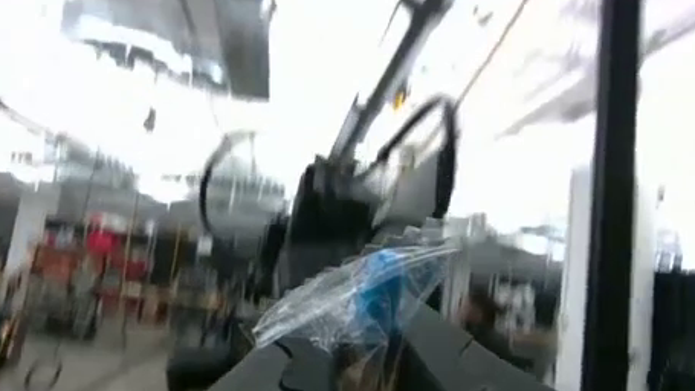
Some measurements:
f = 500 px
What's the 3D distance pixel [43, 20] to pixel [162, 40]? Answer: 0.84 m.
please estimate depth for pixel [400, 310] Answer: 0.08 m.
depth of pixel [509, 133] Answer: 3.85 m.
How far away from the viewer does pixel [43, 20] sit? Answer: 3.38 m.
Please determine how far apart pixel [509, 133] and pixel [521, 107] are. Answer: 0.21 m.
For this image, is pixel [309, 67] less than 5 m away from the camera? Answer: Yes.
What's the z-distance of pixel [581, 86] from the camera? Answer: 3.50 m.
